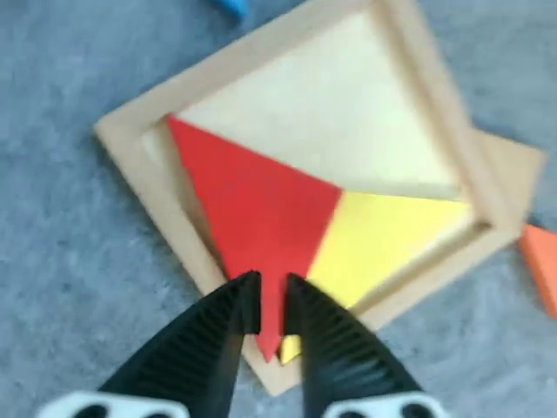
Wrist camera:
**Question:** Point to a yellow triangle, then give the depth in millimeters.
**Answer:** <383, 236>, 153 mm

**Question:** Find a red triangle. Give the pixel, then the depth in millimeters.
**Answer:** <257, 205>, 142 mm

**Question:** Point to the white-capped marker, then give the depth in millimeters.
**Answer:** not in the image

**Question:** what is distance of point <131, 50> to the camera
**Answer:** about 140 mm

